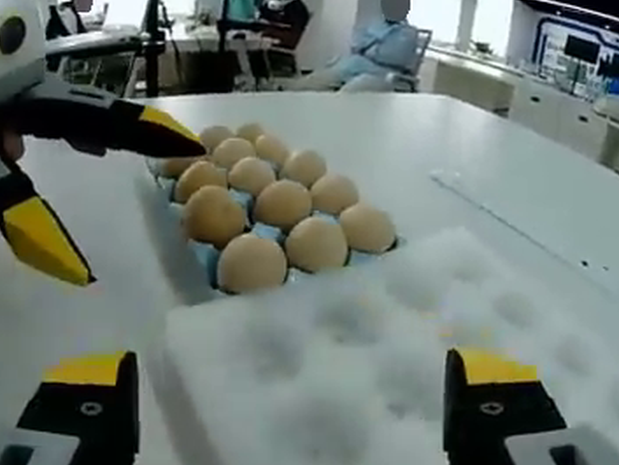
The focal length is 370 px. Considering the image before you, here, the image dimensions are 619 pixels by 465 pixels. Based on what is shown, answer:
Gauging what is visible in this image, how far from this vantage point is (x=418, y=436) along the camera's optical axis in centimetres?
14.2

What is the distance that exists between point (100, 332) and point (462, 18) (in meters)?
7.250

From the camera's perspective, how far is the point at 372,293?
8.56 inches

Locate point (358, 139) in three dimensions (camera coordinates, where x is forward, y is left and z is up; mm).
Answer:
(566, -78, 145)

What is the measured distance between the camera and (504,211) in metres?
0.411

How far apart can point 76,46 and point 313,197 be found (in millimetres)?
660

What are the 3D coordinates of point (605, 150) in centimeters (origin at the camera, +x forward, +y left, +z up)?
(192.4, -208.5, 47.9)

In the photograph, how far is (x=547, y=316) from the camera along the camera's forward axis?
0.211 m

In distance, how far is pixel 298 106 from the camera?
69.5cm

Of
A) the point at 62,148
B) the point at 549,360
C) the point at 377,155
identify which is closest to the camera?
the point at 549,360

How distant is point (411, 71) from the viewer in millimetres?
2045

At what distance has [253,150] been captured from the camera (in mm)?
334

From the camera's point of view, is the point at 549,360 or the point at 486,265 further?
the point at 486,265

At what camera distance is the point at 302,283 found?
0.707 feet

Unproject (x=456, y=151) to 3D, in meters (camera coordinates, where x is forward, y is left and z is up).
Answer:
(0.582, -0.251, 0.130)

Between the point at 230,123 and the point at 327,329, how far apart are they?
447 millimetres

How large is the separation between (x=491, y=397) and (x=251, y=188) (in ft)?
0.786

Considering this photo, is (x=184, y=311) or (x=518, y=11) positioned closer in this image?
(x=184, y=311)

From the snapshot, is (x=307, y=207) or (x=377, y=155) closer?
(x=307, y=207)

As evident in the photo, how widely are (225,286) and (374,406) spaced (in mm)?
107

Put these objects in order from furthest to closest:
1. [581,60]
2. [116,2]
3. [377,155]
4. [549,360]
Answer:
[581,60]
[116,2]
[377,155]
[549,360]

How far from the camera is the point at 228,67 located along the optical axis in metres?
2.125

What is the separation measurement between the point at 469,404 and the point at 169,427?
0.470 feet
